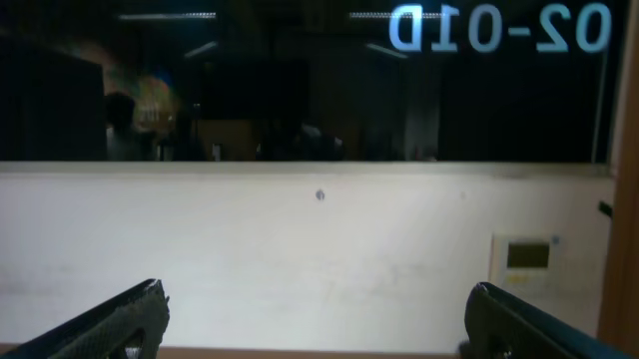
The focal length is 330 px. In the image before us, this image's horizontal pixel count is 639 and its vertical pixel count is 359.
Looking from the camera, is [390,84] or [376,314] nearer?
[390,84]

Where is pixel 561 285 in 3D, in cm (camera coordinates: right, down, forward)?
(48.8, 21.4, 63.9)

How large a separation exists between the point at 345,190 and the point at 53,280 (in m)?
0.637

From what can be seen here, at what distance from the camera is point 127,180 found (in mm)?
641

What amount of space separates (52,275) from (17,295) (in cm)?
9.0

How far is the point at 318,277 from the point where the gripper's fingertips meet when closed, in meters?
0.584

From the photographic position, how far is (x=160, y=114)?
0.624 meters

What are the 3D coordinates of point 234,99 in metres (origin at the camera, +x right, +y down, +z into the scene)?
(-0.157, -0.151, 0.618)

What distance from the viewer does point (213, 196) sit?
641mm

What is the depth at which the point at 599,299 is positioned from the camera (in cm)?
64.1

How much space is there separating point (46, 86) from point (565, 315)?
112.4cm

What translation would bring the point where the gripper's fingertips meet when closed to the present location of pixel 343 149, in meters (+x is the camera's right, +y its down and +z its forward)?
(0.053, -0.091, 0.529)

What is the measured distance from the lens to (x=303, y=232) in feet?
2.114

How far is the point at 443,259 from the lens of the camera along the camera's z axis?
2.114 ft

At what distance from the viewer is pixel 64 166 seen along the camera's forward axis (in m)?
0.641

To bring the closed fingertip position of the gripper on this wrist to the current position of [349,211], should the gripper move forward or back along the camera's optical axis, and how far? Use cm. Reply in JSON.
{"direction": "forward", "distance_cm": 54.3}

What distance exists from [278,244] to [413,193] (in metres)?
0.286

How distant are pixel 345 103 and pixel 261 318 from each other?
469mm

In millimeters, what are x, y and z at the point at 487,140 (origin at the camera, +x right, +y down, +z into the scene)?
(326, -73, 615)

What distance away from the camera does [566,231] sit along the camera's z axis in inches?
24.74

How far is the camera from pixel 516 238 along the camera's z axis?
0.633 meters

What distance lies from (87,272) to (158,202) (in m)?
0.218

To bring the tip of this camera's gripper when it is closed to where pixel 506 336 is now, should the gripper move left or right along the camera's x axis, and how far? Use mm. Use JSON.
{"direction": "right", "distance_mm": 46}
